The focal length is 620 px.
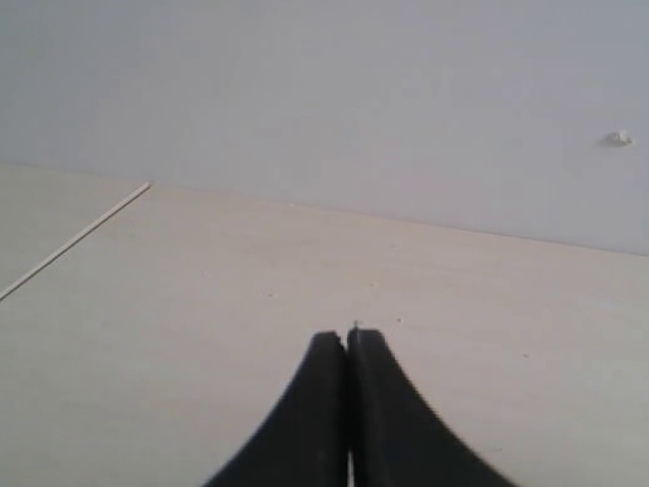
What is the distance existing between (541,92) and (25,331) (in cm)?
51.9

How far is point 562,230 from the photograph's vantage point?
2.262ft

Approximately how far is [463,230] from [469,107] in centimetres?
14.7

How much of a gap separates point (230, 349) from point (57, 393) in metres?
0.124

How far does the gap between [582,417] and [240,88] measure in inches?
18.69

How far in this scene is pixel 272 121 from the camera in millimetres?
704

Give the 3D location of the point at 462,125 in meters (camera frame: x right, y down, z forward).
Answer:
(0.147, -0.127, 0.654)

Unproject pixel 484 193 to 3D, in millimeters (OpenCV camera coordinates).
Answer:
(180, -56, 689)

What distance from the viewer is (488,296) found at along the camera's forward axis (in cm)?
58.7

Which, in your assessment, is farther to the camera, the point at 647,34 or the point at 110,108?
the point at 110,108

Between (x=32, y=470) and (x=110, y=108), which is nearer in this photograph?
(x=32, y=470)

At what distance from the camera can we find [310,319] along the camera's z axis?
0.537 meters

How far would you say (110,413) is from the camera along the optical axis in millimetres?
427

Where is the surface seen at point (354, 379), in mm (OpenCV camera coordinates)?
(5, 21, 97)

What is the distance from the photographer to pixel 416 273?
619 mm

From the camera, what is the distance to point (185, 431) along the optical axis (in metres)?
0.416

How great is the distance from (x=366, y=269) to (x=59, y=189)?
0.399 m

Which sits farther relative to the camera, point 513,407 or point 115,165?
point 115,165

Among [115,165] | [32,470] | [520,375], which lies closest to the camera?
[32,470]

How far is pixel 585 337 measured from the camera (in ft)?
1.749

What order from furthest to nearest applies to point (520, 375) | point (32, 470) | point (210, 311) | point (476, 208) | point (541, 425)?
point (476, 208) → point (210, 311) → point (520, 375) → point (541, 425) → point (32, 470)

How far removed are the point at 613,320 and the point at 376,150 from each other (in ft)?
0.973

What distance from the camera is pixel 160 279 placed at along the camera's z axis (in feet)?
1.908
